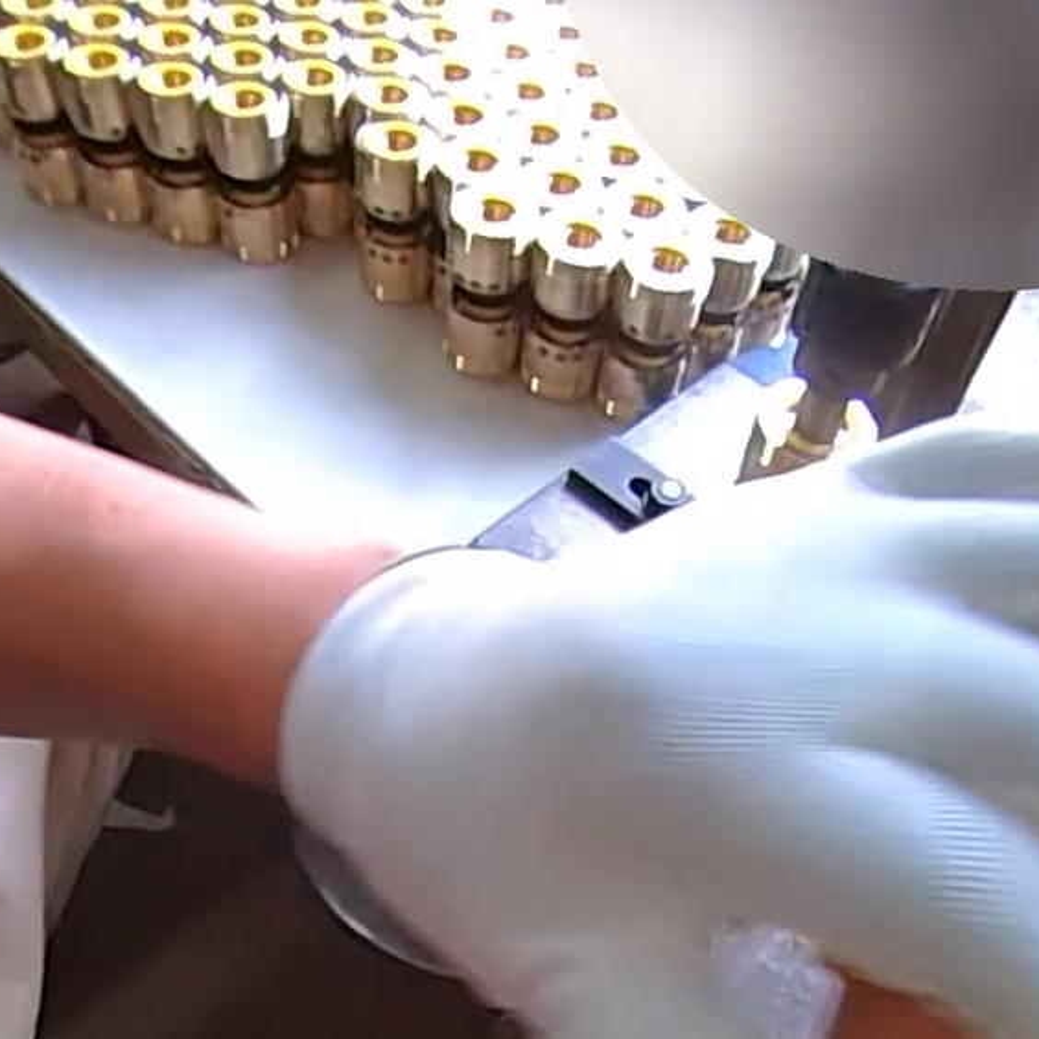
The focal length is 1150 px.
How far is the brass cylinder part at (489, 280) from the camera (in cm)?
56.7
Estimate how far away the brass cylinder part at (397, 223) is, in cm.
59.6
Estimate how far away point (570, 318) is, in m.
0.541
